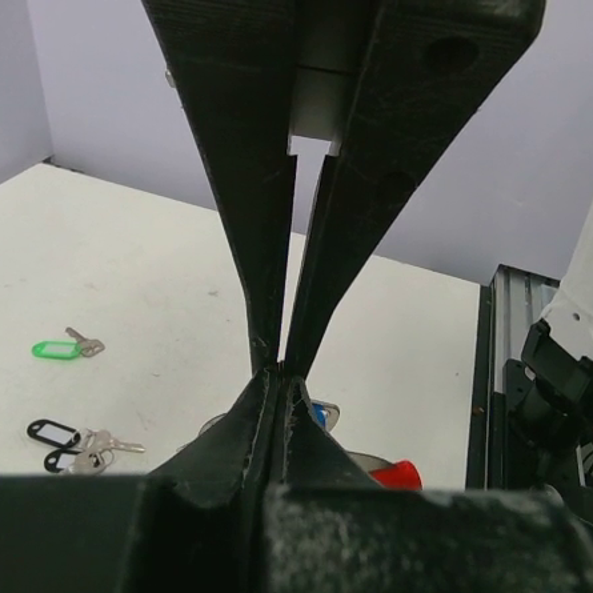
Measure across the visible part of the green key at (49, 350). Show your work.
True size ≈ 4.7 cm
Edges: (32, 350), (80, 350)
Size in the image = 80 - 32 = 48 px
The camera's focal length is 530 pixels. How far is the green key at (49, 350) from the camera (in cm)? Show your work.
Distance = focal length · true size / size in the image = 530 · 4.7 / 48 = 51.9 cm
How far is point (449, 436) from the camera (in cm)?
51.6
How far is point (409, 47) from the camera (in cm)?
7.8
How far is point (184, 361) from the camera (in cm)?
54.4
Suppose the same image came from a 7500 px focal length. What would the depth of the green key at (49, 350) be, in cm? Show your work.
Distance = focal length · true size / size in the image = 7500 · 4.7 / 48 = 734.4 cm
